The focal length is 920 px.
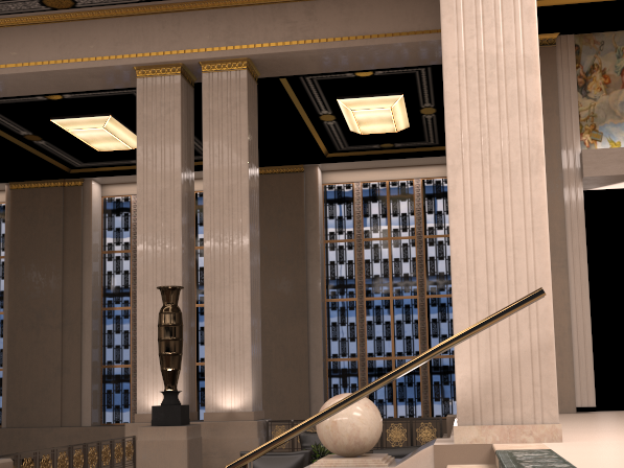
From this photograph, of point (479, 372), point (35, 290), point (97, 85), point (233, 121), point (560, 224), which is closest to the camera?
point (479, 372)

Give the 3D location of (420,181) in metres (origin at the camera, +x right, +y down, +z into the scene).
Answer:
(2.44, -1.18, 20.76)

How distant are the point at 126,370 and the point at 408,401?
6.50m

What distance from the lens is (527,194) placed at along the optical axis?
6.59m

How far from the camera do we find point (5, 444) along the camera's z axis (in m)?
20.3

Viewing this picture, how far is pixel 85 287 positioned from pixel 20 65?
7679 millimetres

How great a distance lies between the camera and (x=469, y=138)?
6731mm

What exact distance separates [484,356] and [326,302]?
14.3m

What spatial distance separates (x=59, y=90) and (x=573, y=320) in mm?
8911

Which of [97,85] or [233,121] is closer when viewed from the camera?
[233,121]

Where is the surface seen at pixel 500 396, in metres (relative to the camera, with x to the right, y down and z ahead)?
(1.32, 1.14, 6.40)

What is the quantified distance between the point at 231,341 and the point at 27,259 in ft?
31.6

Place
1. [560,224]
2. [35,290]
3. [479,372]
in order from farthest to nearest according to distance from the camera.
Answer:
1. [35,290]
2. [560,224]
3. [479,372]

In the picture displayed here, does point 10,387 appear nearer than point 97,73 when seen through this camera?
No

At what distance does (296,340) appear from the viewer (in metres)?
20.0

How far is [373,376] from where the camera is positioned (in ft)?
66.4

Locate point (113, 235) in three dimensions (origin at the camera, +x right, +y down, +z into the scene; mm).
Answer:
(-4674, 46, 21754)

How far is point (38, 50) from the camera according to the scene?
1443cm

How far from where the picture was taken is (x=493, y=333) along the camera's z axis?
21.2ft

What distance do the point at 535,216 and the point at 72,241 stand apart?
16.3 m

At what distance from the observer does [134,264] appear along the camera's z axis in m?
21.5

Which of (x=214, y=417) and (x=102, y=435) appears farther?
(x=102, y=435)

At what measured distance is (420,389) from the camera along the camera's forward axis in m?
20.0
